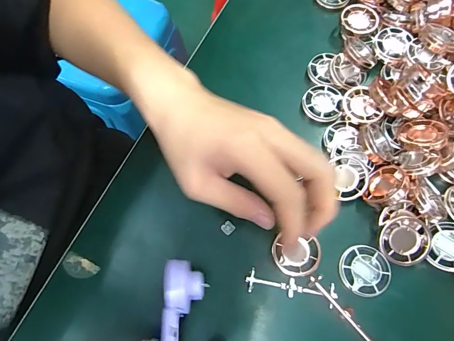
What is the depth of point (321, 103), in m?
0.322
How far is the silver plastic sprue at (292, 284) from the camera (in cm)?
26.4
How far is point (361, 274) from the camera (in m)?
0.262
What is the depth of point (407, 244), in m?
0.263
